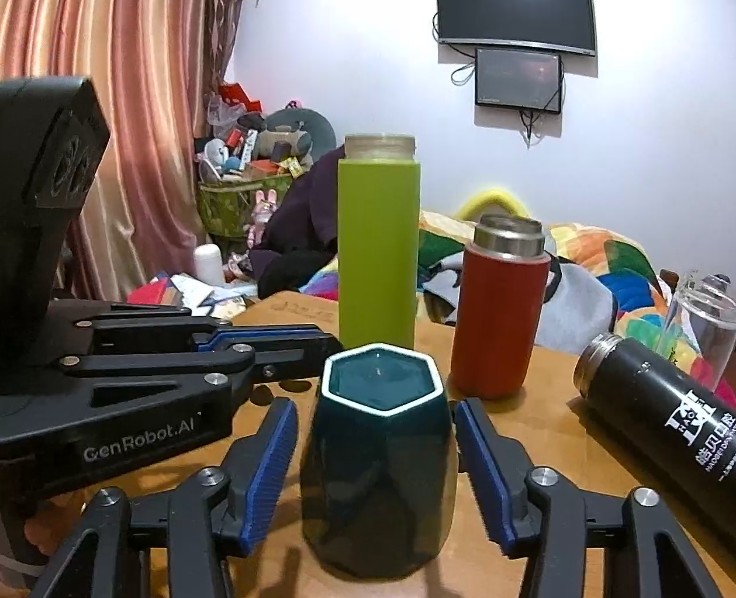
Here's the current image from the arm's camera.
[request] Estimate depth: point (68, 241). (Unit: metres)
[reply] 1.241
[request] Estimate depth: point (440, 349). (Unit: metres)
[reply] 0.324
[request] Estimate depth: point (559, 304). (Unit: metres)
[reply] 0.486
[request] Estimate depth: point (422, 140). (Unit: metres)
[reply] 1.700
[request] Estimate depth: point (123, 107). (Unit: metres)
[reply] 1.309
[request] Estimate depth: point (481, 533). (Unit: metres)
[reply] 0.147
